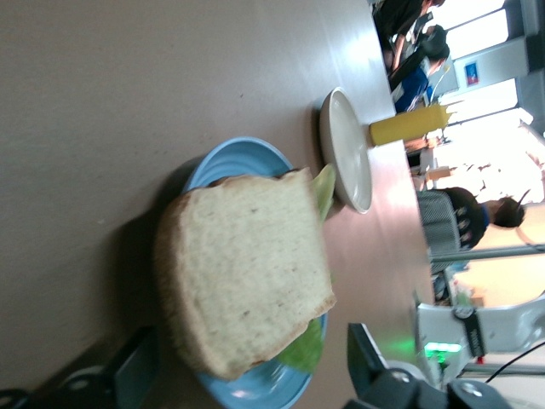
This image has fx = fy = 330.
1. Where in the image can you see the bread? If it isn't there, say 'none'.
(248, 273)
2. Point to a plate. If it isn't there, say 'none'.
(231, 157)
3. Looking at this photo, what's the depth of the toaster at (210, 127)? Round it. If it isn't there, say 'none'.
none
